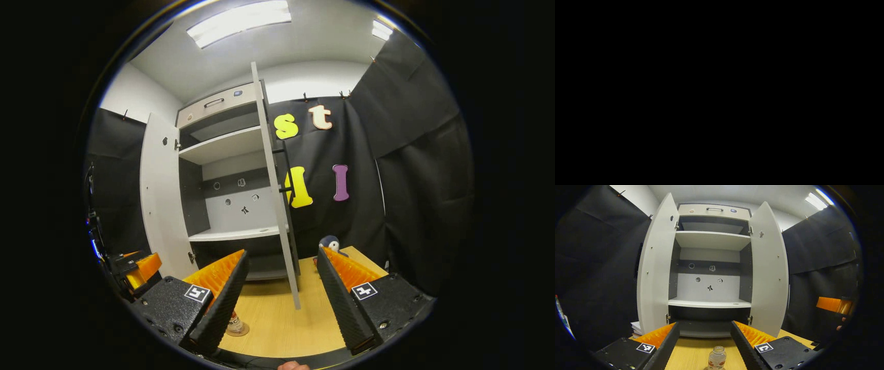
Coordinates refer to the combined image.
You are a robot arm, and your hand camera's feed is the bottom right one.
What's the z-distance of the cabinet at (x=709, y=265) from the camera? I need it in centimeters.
I'd estimate 78.5cm.
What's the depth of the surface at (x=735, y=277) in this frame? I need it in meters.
It's about 0.810m away.
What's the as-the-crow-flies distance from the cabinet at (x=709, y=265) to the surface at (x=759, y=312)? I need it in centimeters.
That's roughly 51.2cm.
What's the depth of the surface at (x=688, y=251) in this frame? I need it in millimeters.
767mm.
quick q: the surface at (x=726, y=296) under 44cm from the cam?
No.
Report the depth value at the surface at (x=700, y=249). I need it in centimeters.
The camera is 78.4cm from the surface at (x=700, y=249).
